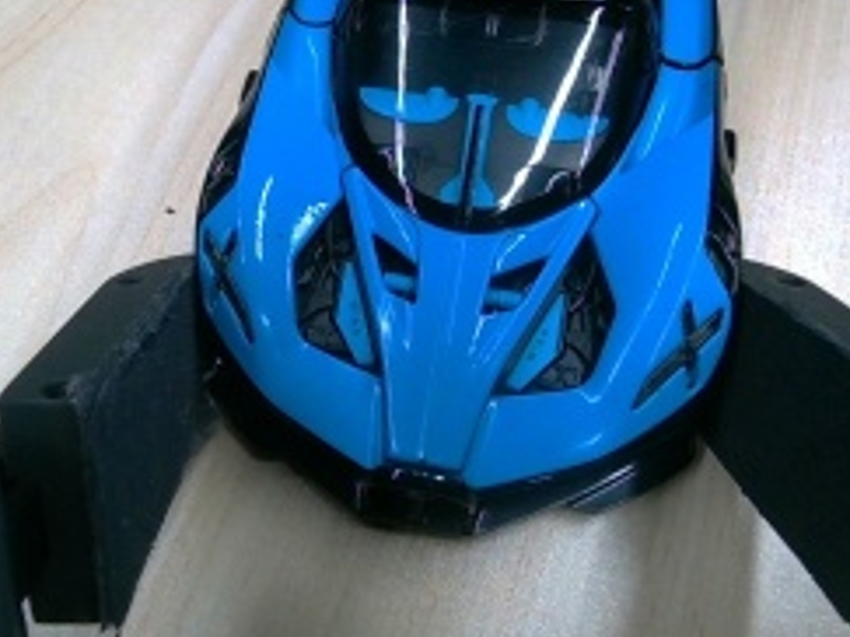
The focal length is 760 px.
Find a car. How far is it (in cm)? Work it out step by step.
Pixel: (470, 229)
Edges: (204, 185), (729, 185)
Span in pixels = 729 − 204 = 525 px
True span ≈ 6.0 cm
Depth = focal length × true span / span in pixels = 760 × 6.0 / 525 = 8.7 cm
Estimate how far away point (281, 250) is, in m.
0.09
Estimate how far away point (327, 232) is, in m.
0.09
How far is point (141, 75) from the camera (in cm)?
13.9
